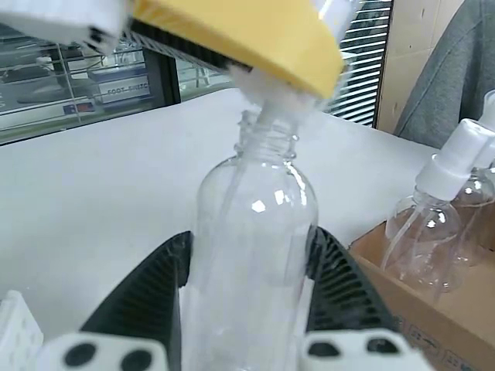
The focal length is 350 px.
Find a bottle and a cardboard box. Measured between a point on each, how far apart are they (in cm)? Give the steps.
Bottle: pixel (257, 222), depth ≈ 11.5 cm
Cardboard box: pixel (454, 330), depth ≈ 20.0 cm
Gap across the image ≈ 13.4 cm
Depth gap = 20.0 − 11.5 = 8.5 cm
Total distance = √(gap across the image² + depth gap²) = √(13.4² + 8.5²) = 15.9 cm
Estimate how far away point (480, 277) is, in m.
0.300
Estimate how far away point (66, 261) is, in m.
0.318
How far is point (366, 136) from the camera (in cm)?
56.4
